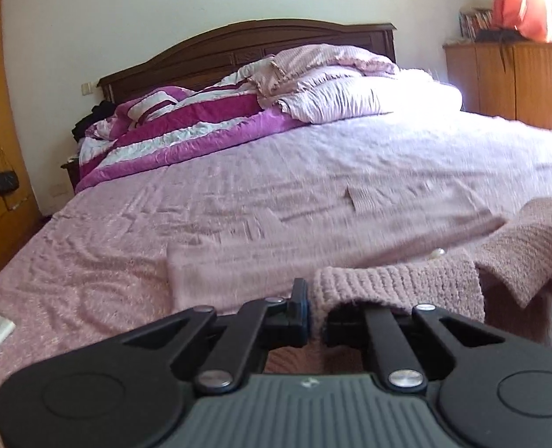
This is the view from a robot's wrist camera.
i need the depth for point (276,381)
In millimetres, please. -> around 63 millimetres
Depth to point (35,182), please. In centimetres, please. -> around 217.2 centimetres
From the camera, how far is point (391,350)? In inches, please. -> around 2.7 inches
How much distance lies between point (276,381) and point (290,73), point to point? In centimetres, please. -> around 158.0 centimetres
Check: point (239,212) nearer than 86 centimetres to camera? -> yep
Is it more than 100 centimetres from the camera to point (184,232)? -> nope
